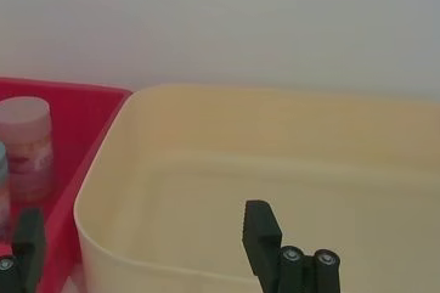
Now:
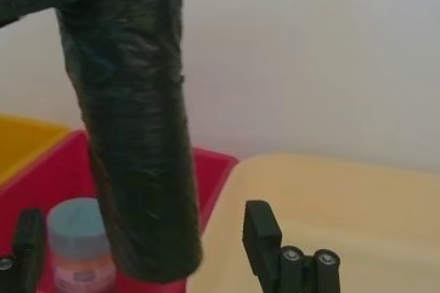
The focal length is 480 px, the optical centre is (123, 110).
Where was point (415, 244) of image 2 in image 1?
[296, 159]
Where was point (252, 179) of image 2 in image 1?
[146, 110]
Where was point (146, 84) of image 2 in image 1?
moved
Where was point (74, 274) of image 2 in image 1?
out of view
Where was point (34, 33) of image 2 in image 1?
out of view
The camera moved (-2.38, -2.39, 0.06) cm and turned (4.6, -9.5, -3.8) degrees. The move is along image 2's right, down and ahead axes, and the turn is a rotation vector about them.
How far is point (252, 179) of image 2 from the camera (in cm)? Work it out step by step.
In image 1: (146, 110)
Lens distortion: small
Corrected for the turn = (146, 110) rotated by (-4.6, 9.5, 3.8) degrees = (226, 153)
Disparity in x = 226 - 252 = -26 px
Pixels from centre = 226 - 123 = 103 px
Depth = (focal length × move right - pixels from centre × move ahead) / disparity = (480 × (-2.38) - 103 × 0.06) / (-26) = (-1142.4 - 6.18) / (-26) = -1148.58 / (-26) = 44.2 cm
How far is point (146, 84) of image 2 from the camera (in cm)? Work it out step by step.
In image 1: it moved, so can't triangulate
Depth ≈ 14.6 cm
